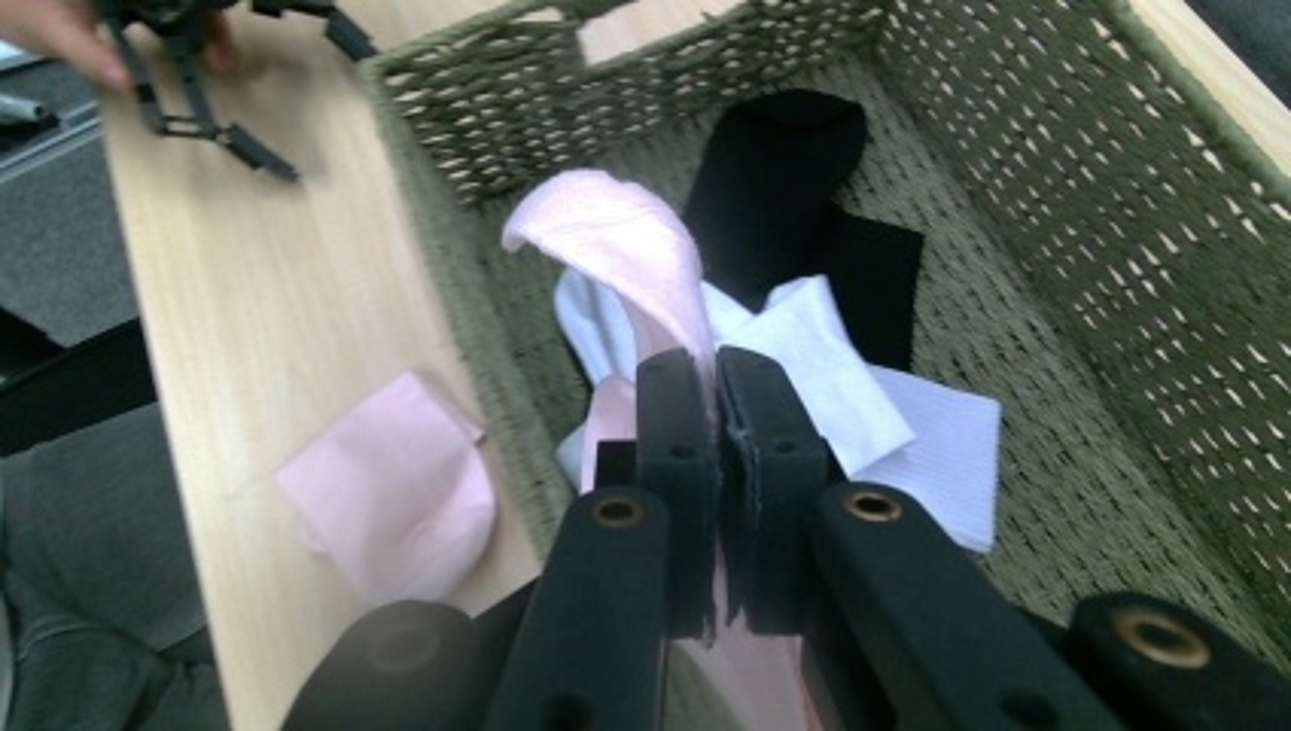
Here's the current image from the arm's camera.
Can you tell how far the green wicker basket is from the camera? Measure in inches. Return JSON.
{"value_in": 10.7}
The pink cloth near 388,488 is how far from the green wicker basket near 1094,199? Measure in inches. Return JSON.
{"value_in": 13.2}
How wide is the pink cloth near 388,488, for grasping purposes? Measure in inches. Return JSON.
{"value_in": 3.7}
camera to the pink cloth near 388,488 distance pls
Measure in inches. Return JSON.
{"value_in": 12.3}
